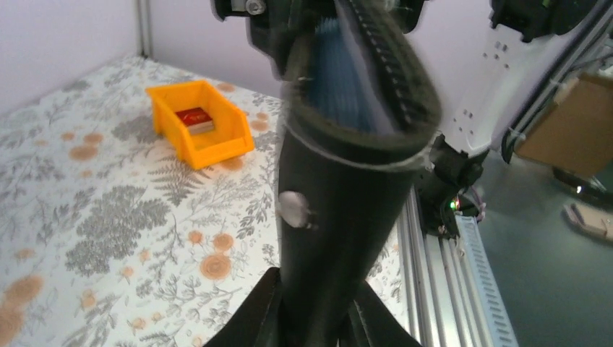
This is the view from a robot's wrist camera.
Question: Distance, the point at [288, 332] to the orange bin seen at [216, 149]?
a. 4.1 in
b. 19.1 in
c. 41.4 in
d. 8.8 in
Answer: b.

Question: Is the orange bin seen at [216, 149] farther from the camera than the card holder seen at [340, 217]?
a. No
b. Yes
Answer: b.

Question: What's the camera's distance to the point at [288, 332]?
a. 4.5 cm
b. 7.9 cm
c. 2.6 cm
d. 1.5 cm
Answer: b.

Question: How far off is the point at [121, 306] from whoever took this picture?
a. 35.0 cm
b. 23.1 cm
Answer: a.

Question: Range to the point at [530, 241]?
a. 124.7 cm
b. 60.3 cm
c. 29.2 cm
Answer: b.

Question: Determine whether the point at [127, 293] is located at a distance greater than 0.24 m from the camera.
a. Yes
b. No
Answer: a.

